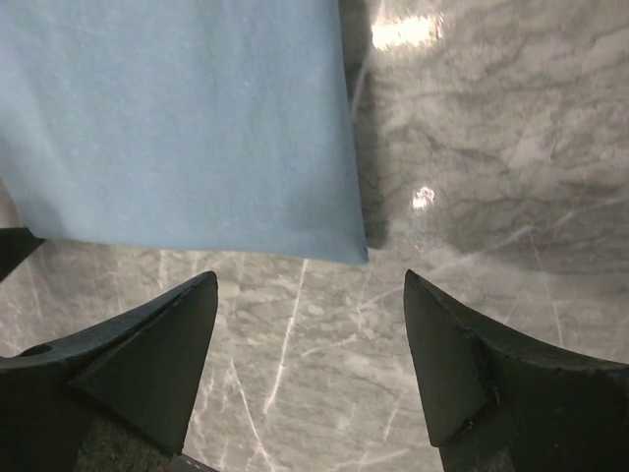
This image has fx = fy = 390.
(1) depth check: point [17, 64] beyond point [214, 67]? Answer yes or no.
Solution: Yes
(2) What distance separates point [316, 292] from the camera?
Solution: 8.4 inches
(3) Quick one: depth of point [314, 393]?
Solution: 9.7 inches
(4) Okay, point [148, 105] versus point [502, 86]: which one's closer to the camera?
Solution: Point [502, 86]
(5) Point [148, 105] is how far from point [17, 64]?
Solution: 4.2 inches
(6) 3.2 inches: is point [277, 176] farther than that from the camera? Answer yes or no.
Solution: Yes
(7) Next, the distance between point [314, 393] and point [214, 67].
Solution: 7.7 inches
